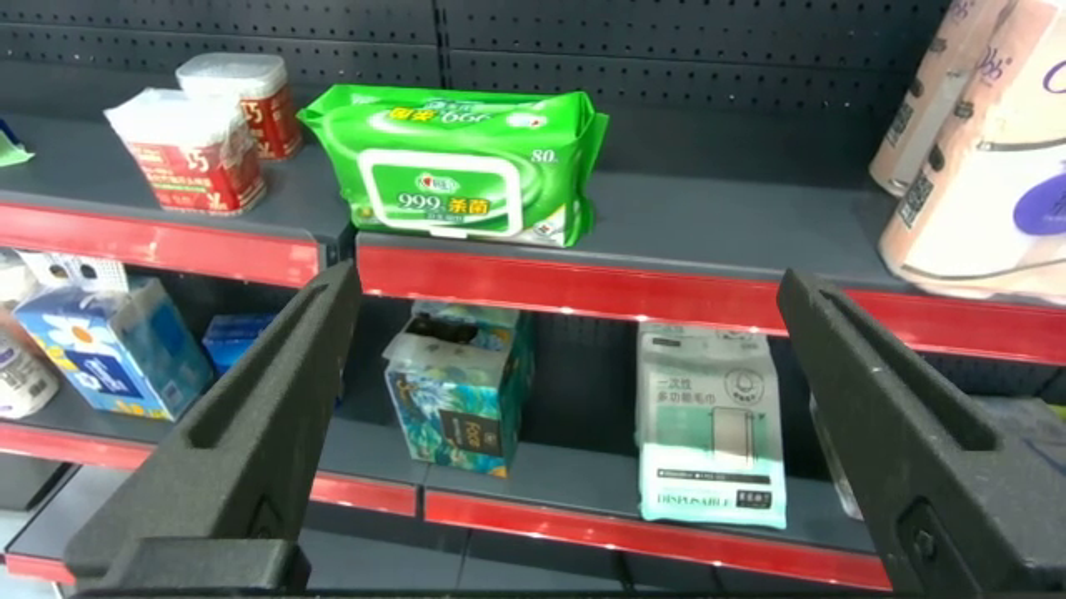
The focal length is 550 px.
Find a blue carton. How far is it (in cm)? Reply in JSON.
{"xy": [109, 341], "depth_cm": 63.4}
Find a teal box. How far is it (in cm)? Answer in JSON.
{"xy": [458, 391], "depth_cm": 58.3}
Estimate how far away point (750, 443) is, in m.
0.66
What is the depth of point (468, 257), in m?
0.42
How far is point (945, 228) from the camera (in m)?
0.37
